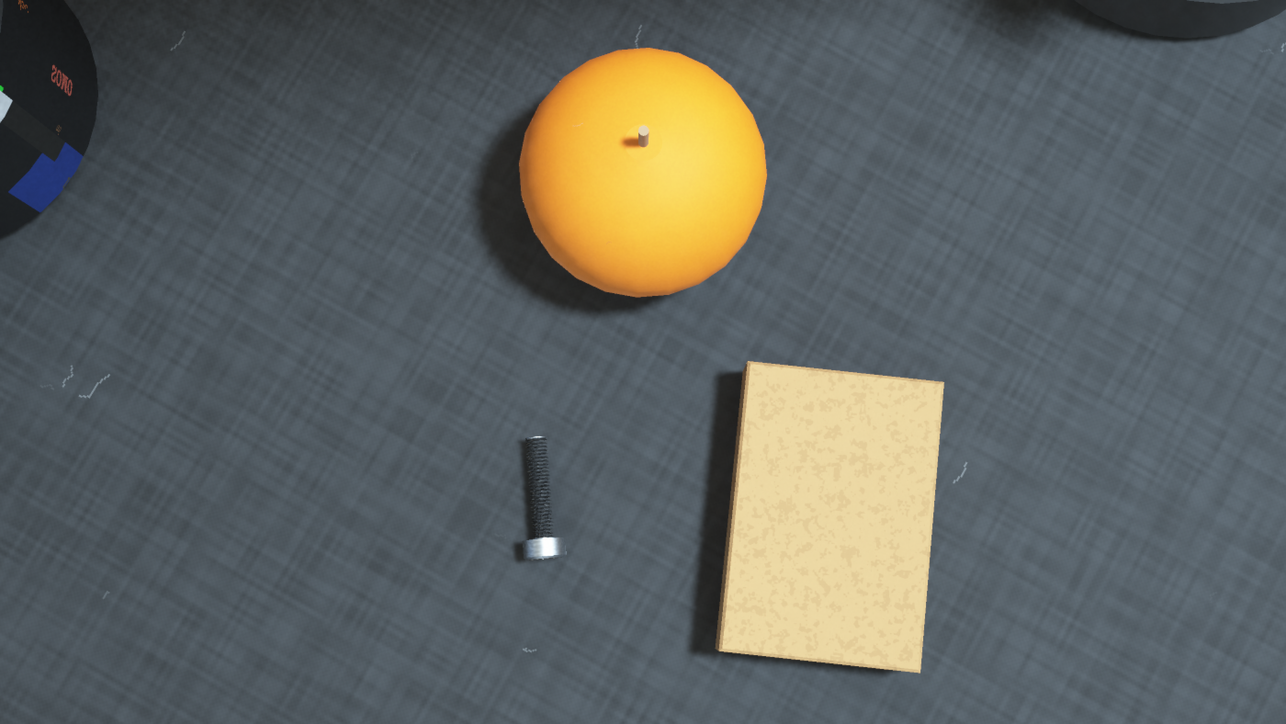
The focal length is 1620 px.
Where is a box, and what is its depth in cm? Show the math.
Location: (830, 517)
Opposite edges: (817, 660), (846, 372)
Span in pixels = √((846 - 817)² + (660 - 372)²) = 289 px
Physical span ≈ 7.5 cm
Distance from the camera = focal length · physical span / span in pixels = 1620 · 7.5 / 289 = 42.0 cm
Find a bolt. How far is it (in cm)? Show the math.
Location: (540, 505)
Opposite edges: (535, 436), (545, 559)
Span in pixels = √((545 - 535)² + (559 - 436)²) = 123 px
Physical span ≈ 3.3 cm
Distance from the camera = focal length · physical span / span in pixels = 1620 · 3.3 / 123 = 43.5 cm
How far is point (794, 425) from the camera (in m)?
0.423
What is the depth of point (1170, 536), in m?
0.439
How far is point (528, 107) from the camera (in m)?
0.455
